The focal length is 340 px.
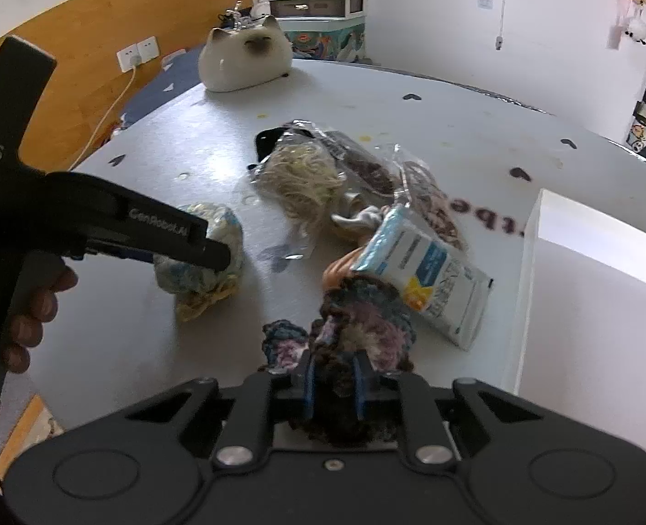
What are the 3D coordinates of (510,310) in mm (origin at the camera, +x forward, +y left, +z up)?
(227, -142, -35)

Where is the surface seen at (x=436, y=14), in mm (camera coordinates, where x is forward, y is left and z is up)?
(1000, -421, 964)

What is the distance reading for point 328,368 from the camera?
0.123 m

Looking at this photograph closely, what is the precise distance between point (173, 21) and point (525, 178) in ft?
4.297

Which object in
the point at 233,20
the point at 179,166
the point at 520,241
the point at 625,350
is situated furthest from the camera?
the point at 233,20

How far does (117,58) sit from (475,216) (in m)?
1.204

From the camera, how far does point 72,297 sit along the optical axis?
0.856ft

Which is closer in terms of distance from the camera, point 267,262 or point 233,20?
point 267,262

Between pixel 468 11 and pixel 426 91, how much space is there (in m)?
0.866

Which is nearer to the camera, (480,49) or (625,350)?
(625,350)

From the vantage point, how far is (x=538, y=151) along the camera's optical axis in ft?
1.227

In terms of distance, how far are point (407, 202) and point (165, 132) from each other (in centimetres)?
39.5

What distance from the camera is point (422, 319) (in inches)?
9.02

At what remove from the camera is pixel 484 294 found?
9.38 inches

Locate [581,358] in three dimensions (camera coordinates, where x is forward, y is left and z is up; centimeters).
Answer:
(18.9, -19.0, -6.9)

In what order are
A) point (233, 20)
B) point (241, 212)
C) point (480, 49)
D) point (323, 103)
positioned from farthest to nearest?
point (233, 20) > point (480, 49) > point (323, 103) > point (241, 212)

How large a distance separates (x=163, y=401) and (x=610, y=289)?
1.092 ft

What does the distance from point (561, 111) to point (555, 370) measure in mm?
1297

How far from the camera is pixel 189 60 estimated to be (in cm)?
94.1

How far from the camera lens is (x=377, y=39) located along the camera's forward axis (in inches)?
47.38

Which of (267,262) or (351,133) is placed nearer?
(267,262)

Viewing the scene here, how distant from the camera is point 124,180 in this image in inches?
14.93

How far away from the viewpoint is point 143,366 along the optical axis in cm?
21.5
